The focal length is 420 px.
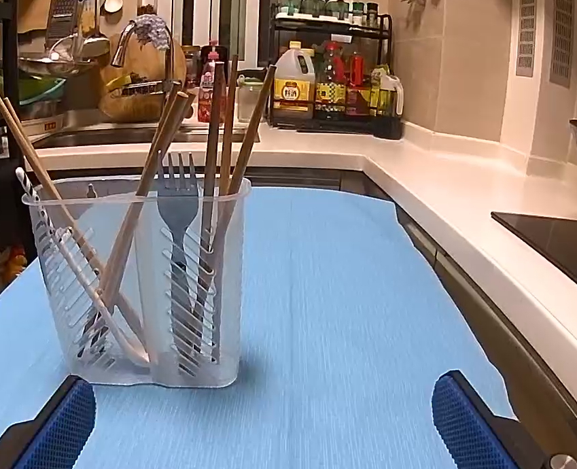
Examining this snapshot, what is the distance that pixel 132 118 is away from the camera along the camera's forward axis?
132.4cm

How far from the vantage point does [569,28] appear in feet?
2.675

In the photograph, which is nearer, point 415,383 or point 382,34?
point 415,383

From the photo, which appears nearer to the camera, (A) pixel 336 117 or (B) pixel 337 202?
(B) pixel 337 202

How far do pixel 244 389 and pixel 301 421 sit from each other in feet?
0.179

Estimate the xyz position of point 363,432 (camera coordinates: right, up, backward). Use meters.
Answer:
(0.055, -0.140, -0.271)

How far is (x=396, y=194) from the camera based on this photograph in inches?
29.02

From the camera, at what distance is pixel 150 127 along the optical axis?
1296mm

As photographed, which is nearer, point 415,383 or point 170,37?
point 415,383

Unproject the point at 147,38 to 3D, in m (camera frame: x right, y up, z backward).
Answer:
(-0.407, 0.593, -1.099)

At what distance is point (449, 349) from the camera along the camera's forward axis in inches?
14.47

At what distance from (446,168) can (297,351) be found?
68.8 centimetres

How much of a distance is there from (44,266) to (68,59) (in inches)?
48.39

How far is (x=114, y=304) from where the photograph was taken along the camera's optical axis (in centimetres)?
27.2

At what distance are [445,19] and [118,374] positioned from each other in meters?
1.082

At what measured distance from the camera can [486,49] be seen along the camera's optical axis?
0.968m

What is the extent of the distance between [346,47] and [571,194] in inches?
33.70

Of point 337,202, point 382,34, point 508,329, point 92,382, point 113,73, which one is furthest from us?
point 382,34

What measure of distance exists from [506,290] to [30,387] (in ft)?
1.518

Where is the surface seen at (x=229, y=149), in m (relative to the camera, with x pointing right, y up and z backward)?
(-0.034, 0.049, -0.237)

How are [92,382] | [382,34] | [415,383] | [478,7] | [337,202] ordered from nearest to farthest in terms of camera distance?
[92,382] → [415,383] → [337,202] → [478,7] → [382,34]

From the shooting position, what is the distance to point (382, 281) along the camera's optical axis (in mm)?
485

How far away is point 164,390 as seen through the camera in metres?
0.298
